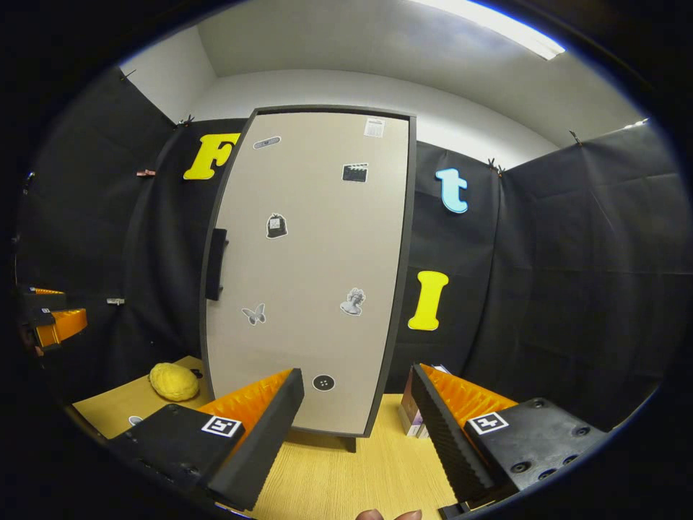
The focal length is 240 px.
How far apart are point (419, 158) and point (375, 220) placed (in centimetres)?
90.5

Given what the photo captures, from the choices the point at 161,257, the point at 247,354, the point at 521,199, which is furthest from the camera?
the point at 521,199

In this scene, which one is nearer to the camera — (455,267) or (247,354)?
(247,354)

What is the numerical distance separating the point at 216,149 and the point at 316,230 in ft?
2.773

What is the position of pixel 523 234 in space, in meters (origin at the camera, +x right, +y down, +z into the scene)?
(0.883, -0.153, 0.911)

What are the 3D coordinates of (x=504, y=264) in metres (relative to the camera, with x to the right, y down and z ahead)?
(0.818, 0.022, 1.003)

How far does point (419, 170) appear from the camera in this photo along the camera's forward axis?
105.7 centimetres

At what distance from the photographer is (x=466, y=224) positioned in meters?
1.072

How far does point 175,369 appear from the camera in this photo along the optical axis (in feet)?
1.670

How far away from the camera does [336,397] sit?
1.247 ft

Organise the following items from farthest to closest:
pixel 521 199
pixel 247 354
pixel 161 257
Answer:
pixel 521 199 → pixel 161 257 → pixel 247 354

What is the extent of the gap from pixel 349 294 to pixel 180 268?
0.758 meters

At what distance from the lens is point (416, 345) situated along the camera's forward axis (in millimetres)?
1016

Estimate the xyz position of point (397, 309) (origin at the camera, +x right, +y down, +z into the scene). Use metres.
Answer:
(0.089, 0.098, 0.392)

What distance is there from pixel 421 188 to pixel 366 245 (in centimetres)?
81.9

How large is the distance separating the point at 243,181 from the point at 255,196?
0.157 ft

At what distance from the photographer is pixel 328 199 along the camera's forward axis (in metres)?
0.396

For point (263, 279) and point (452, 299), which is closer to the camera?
point (263, 279)

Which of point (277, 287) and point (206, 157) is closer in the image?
point (277, 287)

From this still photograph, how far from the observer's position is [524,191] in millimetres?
910

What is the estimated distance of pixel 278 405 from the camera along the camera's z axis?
0.094m

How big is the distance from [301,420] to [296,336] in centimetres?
23.5

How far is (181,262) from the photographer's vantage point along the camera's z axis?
75.8 centimetres
